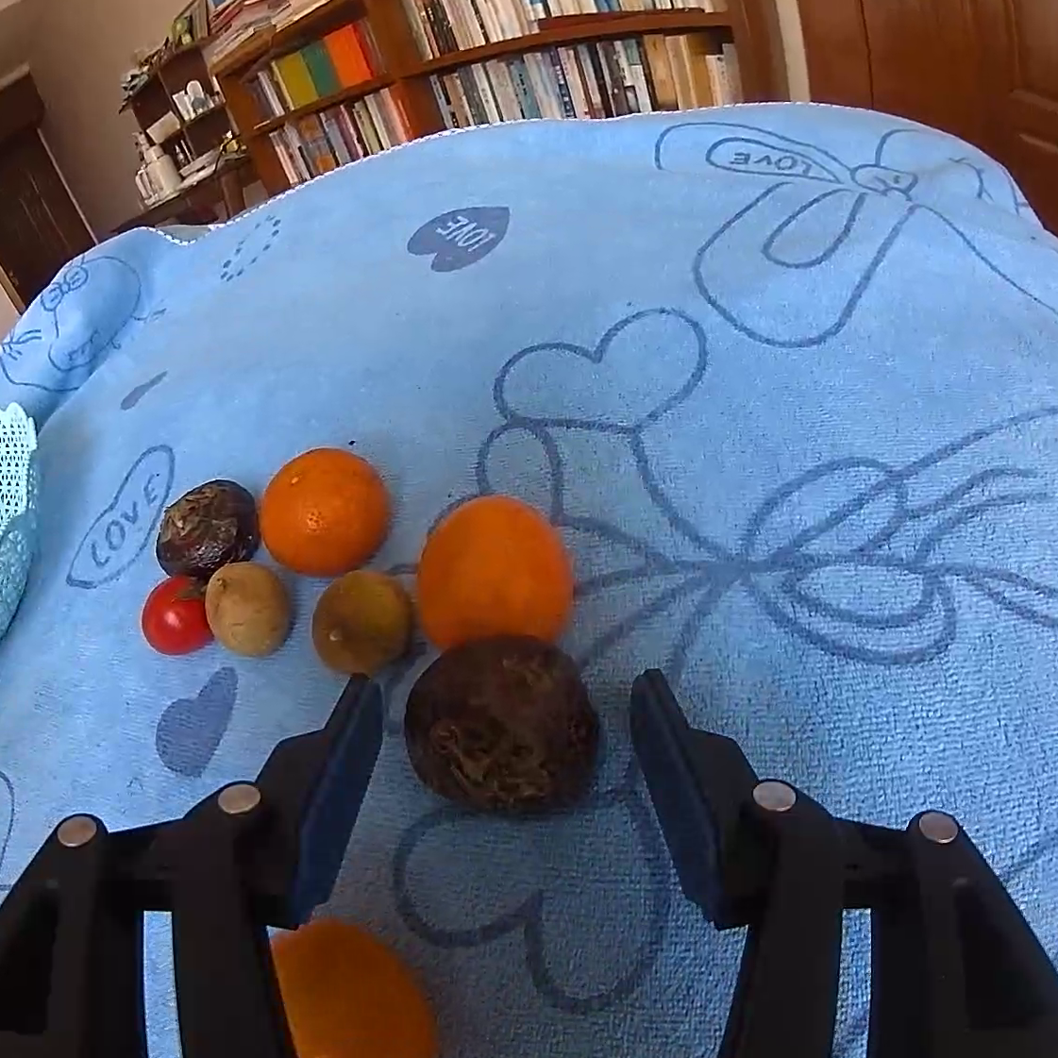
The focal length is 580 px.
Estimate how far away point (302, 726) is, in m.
0.145
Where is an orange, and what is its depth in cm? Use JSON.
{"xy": [493, 571], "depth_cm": 12.5}
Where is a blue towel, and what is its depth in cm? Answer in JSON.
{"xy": [854, 452], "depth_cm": 14.8}
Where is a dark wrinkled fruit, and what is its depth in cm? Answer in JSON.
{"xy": [498, 715], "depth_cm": 10.4}
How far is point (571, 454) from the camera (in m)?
0.174
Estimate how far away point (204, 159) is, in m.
1.598
